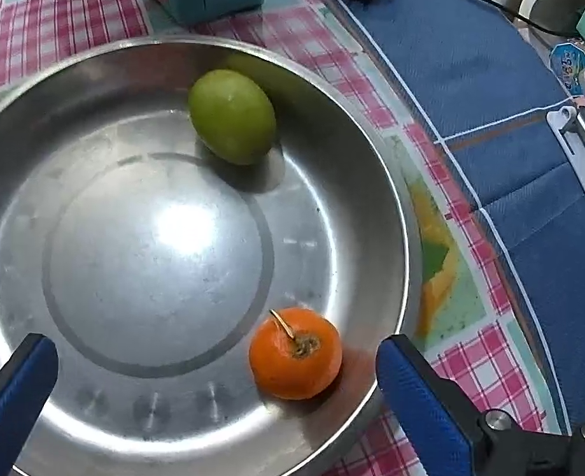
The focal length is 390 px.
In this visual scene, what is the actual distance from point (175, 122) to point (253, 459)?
171mm

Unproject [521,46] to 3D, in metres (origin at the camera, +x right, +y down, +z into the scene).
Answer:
(0.224, -0.170, 0.287)

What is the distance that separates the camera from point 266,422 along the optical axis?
150mm

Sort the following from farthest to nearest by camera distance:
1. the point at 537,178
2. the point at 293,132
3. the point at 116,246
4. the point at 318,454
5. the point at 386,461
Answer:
the point at 537,178 → the point at 293,132 → the point at 116,246 → the point at 386,461 → the point at 318,454

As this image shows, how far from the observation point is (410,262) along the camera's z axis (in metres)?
0.155

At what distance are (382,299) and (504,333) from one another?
85mm

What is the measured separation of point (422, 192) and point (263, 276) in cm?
10.0

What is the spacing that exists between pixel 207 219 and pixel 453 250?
0.422 feet

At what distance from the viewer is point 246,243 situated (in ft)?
0.598

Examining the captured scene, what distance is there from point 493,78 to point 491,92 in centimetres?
1.9

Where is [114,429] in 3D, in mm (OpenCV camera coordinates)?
(-73, 84, 141)

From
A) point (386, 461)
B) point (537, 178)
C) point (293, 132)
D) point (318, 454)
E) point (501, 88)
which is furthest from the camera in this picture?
point (501, 88)

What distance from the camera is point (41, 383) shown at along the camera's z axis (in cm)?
8.2

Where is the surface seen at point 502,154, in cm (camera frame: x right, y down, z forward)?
(14.2, -5.2, 22.9)

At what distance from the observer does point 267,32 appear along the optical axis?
0.788 ft

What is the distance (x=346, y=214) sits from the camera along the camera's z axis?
0.185 meters

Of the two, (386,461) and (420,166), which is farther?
(420,166)

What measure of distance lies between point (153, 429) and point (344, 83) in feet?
0.709

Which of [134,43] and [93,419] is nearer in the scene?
[93,419]

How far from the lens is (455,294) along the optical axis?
0.615ft

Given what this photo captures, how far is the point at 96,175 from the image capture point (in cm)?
18.3

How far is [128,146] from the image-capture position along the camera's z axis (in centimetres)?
19.1

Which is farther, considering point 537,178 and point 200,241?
point 537,178
